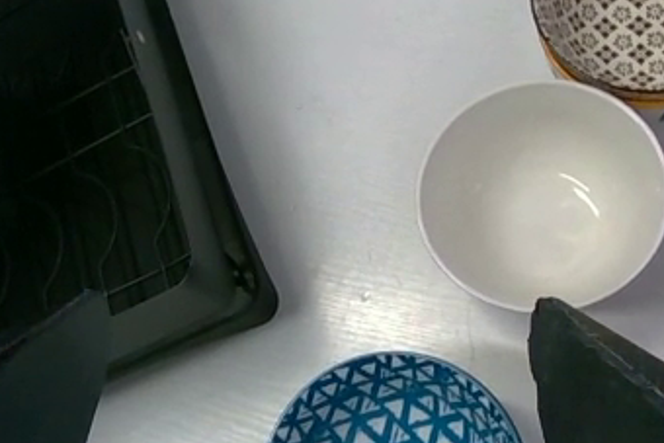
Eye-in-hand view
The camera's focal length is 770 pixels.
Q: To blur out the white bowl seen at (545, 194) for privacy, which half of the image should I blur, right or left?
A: right
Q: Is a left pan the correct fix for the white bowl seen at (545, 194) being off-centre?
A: no
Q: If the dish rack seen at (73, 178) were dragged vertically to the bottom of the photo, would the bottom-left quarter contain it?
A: yes
